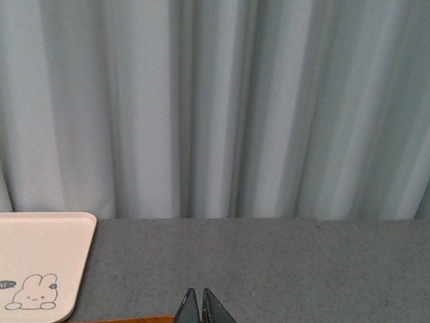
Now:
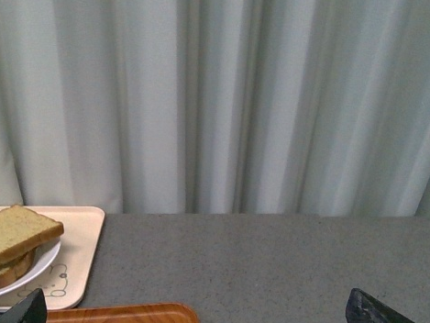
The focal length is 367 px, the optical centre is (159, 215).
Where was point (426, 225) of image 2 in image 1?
[427, 228]
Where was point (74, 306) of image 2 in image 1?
[64, 319]
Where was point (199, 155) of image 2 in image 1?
[194, 158]
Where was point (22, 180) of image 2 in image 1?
[11, 185]
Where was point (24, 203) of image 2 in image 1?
[13, 208]
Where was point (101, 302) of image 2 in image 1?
[92, 314]
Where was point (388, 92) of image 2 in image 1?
[388, 92]
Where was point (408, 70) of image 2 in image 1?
[408, 69]
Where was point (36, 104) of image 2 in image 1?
[23, 106]
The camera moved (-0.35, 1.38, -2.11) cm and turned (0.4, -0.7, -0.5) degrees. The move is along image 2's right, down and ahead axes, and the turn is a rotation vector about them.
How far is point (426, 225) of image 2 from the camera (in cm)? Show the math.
Match in image 1: (427, 228)
Lens distortion: too large to triangulate
Depth ≈ 66.0 cm
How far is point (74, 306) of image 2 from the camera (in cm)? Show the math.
Match in image 1: (64, 319)
Lens distortion: small
Corrected for the turn = (64, 319) rotated by (-0.4, 0.7, 0.5) degrees = (68, 321)
Shift in y = 321 − 306 = 15 px
Pixels from centre = 321 − 215 = 106 px
Depth = (focal length × move down − pixels from centre × move ahead) ÷ shift = (367 × 1.38 − 106 × (-2.11)) ÷ 15 = (506.46 − (-223.66)) ÷ 15 = 730.12 ÷ 15 = 48.7 cm
